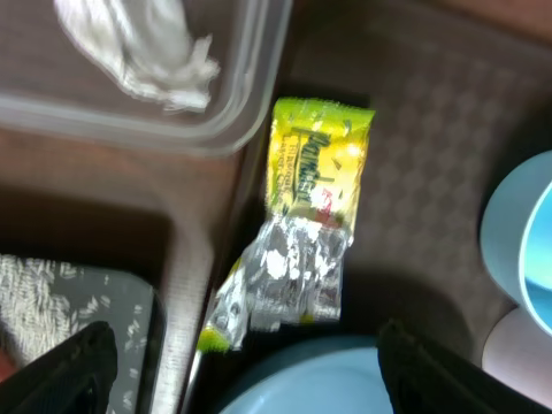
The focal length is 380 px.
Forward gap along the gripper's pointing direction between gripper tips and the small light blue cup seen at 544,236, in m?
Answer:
Around 0.109m to go.
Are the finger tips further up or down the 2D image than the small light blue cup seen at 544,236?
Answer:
The finger tips are further down in the 2D image.
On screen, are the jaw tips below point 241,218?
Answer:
Yes.
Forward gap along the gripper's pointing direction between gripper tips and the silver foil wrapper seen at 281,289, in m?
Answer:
Around 0.098m to go.
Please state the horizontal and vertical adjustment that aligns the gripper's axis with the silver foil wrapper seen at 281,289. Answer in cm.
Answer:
Shift 2.1cm right and 6.1cm down.
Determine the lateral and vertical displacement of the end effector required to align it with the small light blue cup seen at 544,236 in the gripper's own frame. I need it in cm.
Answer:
You'd move 16.9cm right and 3.3cm down.
